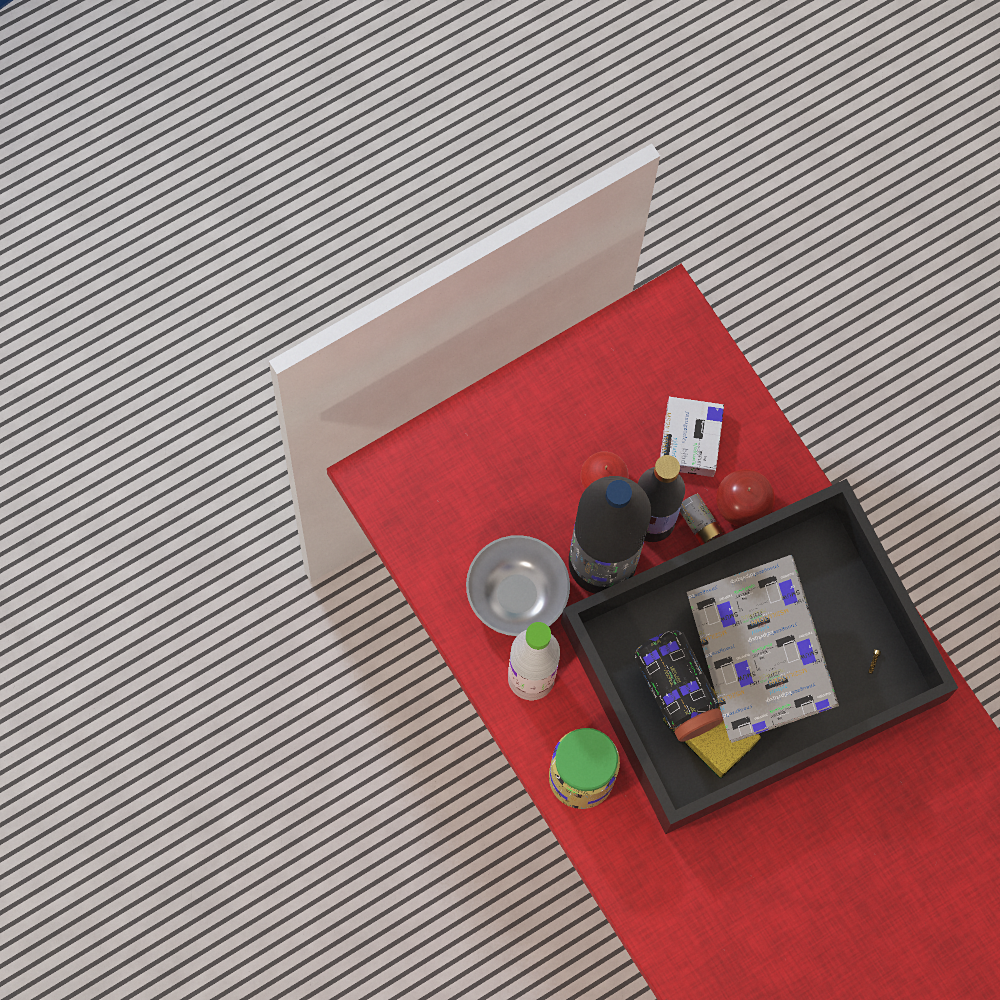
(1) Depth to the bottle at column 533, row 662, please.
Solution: 3.22 m
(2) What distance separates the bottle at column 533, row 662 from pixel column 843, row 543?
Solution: 0.48 m
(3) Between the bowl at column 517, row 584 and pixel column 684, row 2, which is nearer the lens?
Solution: The bowl at column 517, row 584
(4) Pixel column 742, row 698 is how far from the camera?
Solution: 3.28 m
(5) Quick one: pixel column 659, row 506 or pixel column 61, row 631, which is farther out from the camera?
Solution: Pixel column 61, row 631
